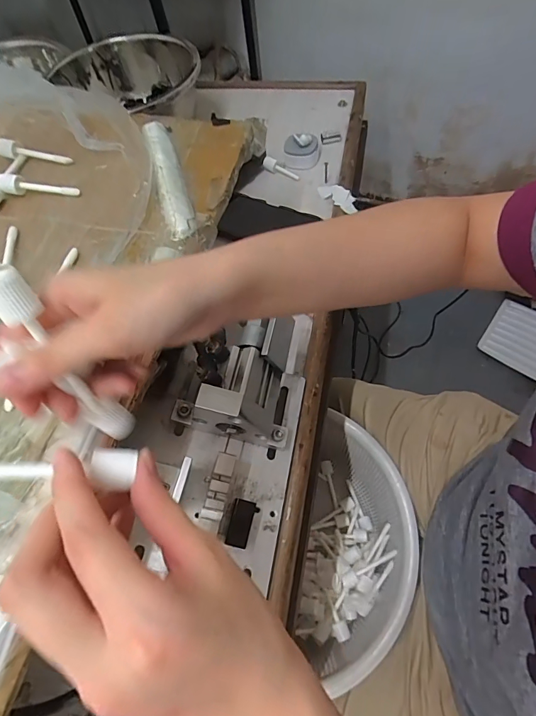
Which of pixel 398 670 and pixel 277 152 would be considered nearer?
pixel 398 670

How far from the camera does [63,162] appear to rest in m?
0.43

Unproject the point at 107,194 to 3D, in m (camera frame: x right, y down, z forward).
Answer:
(-0.160, -0.164, 0.398)

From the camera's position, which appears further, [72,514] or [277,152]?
[277,152]

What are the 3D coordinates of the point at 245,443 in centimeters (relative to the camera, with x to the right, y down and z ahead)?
(-2.1, 8.2, 37.9)

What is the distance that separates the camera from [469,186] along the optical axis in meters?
1.29

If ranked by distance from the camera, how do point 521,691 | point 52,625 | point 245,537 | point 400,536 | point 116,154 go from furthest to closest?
point 400,536 → point 116,154 → point 245,537 → point 521,691 → point 52,625

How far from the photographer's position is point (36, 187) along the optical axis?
40.4cm

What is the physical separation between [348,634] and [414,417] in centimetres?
29.6

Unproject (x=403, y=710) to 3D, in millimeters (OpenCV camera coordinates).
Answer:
(141, 364, 409)

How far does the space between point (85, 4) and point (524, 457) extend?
6.255ft

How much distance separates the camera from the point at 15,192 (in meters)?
0.41

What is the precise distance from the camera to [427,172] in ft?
4.36

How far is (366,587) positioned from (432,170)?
1314mm

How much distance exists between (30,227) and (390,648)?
0.59 m

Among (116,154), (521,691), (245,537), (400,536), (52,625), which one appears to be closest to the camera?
(52,625)

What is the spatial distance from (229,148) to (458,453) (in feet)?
1.49

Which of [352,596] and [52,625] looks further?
[352,596]

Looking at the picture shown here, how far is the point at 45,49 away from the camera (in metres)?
0.77

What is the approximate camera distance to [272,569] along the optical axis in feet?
1.11

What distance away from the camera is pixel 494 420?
51.4 cm

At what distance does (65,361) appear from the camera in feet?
0.64

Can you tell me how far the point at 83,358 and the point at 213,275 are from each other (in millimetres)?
76
